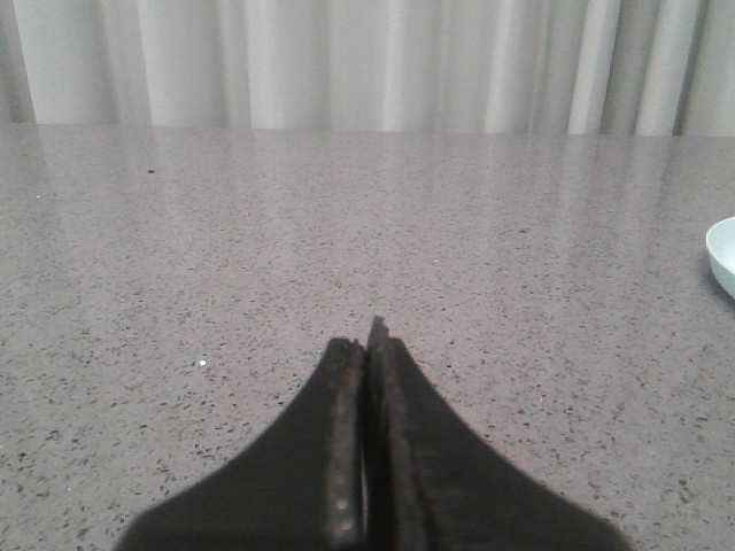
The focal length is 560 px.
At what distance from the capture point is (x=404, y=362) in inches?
4.18

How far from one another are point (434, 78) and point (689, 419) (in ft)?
1.897

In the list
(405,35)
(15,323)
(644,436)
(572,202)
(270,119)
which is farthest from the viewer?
(270,119)

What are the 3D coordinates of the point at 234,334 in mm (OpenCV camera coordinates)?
(-68, 43, 286)

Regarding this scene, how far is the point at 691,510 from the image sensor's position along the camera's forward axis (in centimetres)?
18.7

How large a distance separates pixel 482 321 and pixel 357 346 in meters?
0.191

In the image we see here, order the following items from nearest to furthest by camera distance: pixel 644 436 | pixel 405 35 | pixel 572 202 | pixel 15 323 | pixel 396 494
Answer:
pixel 396 494 → pixel 644 436 → pixel 15 323 → pixel 572 202 → pixel 405 35

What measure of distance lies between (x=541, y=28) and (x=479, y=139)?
15.4cm

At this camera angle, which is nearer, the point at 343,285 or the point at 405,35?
the point at 343,285

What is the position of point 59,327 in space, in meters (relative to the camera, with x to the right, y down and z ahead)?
(-0.158, 0.040, 0.290)

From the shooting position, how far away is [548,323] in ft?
0.973

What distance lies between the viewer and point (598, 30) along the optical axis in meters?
0.675

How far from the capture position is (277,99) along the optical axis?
729 mm

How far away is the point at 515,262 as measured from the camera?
366 millimetres

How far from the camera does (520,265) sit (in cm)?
36.2

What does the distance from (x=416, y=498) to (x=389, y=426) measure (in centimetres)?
1.8

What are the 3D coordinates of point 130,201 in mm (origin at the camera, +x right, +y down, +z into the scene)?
(-200, -41, 476)

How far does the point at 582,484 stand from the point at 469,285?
0.496ft

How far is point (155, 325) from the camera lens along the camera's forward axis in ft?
0.962

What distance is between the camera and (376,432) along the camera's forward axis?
0.312ft

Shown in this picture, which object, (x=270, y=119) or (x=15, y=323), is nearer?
(x=15, y=323)

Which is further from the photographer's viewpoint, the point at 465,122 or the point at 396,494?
the point at 465,122

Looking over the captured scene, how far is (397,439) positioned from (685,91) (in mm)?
786
